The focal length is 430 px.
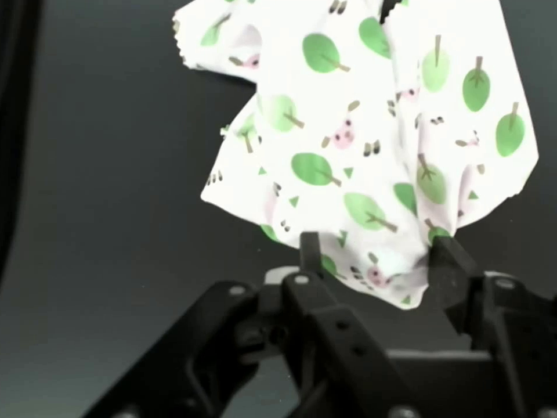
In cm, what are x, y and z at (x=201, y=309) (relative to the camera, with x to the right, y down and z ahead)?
(-2.0, 2.6, 11.1)

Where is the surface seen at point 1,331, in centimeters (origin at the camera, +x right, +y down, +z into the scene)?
(-17.7, 7.8, 28.2)

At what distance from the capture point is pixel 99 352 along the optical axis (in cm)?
27.8

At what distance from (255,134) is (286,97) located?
0.100 feet

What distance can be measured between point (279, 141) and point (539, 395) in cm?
11.5

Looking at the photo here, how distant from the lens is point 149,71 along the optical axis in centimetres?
20.9

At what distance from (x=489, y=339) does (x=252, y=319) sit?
6.0 cm

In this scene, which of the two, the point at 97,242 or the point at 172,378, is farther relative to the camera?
the point at 97,242

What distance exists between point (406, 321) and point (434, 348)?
0.082ft

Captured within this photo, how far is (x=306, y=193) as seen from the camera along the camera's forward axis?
162mm

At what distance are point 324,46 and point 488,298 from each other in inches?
3.94

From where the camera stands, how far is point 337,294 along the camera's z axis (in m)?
0.24

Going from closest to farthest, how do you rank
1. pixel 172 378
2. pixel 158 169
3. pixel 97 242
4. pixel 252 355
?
1. pixel 172 378
2. pixel 252 355
3. pixel 158 169
4. pixel 97 242

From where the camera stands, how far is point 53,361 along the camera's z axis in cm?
28.6

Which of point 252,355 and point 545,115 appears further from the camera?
point 545,115

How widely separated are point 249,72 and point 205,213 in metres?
0.08

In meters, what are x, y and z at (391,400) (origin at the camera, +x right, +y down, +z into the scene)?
(0.019, 0.033, 0.071)

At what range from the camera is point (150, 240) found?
243mm

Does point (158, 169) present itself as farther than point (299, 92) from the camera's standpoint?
Yes

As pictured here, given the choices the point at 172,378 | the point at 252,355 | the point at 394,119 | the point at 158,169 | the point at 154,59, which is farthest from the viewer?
the point at 158,169

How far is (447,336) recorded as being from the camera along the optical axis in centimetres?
24.2

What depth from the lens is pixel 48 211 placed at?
24.4cm

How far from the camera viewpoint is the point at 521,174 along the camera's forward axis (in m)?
0.18
